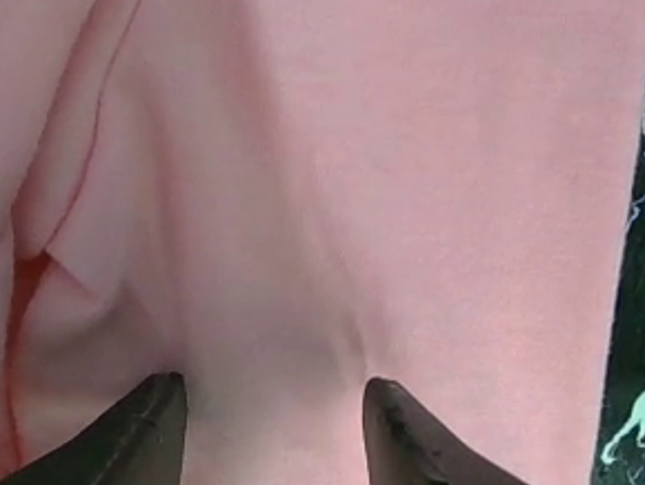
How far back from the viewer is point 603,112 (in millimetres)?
158

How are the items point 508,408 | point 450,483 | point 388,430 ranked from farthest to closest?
point 508,408 > point 388,430 > point 450,483

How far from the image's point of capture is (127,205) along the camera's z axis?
5.25 inches

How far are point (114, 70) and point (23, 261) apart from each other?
33mm

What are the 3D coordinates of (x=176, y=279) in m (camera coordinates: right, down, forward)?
(-0.024, 0.006, 0.140)

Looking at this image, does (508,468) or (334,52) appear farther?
(508,468)

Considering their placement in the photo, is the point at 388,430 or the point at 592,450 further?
the point at 592,450

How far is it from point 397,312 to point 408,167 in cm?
2.6

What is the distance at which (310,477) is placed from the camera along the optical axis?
161 millimetres

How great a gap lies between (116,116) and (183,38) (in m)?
0.015

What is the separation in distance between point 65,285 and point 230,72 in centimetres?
4.2

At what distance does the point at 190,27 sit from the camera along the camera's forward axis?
128 mm

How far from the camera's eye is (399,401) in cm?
13.5

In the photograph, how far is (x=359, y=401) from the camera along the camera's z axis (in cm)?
15.9

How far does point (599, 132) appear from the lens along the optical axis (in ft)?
0.522

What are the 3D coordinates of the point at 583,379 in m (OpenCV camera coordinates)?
(0.053, 0.028, 0.178)

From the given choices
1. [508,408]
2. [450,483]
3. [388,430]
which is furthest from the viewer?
[508,408]

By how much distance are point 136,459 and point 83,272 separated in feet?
0.112

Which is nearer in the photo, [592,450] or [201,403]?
[201,403]

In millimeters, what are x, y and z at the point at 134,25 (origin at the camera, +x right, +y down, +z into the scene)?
(-27, -31, 126)

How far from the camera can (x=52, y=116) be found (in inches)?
4.94

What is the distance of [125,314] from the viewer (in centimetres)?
14.0

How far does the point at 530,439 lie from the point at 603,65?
0.074 meters
